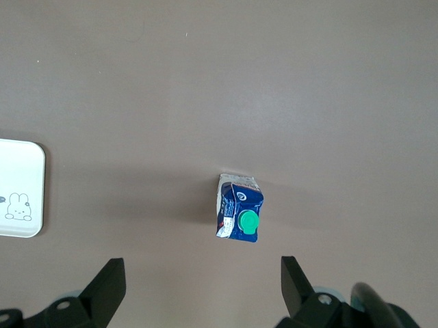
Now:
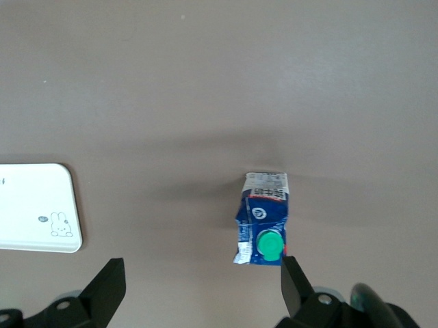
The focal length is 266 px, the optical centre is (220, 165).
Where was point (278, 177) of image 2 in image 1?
[248, 179]
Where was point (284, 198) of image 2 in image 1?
[258, 190]
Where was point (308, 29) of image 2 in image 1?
[284, 66]
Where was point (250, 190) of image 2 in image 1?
[230, 182]
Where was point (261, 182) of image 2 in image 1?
[235, 180]
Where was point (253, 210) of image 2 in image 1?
[237, 193]
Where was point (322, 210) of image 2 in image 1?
[279, 212]
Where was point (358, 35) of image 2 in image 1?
[319, 79]
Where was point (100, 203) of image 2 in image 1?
[71, 188]
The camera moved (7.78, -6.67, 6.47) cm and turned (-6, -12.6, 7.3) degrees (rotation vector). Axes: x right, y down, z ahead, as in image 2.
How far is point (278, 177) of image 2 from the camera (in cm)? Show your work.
Same point in image 1: (248, 179)
Lens distortion: small
With the camera's turn undone = (248, 179) rotated by (6, 12.6, -7.3) degrees = (309, 143)
Disparity in y = 143 − 177 = -34 px
Pixels from centre = 143 − 165 = -22 px
Depth = (focal length × move down − pixels from centre × move ahead) / disparity = (266 × (-6.67) − (-22) × 6.47) / (-34) = (-1774.22 − (-142.34)) / (-34) = -1631.88 / (-34) = 48.0 cm
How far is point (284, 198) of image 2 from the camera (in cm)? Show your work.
Same point in image 1: (258, 190)
Lens distortion: small
With the camera's turn undone = (258, 190) rotated by (6, 12.6, -7.3) degrees = (322, 153)
Disparity in y = 153 − 198 = -45 px
Pixels from centre = 153 − 165 = -12 px
Depth = (focal length × move down − pixels from centre × move ahead) / disparity = (266 × (-6.67) − (-12) × 6.47) / (-45) = (-1774.22 − (-77.64)) / (-45) = -1696.58 / (-45) = 37.7 cm
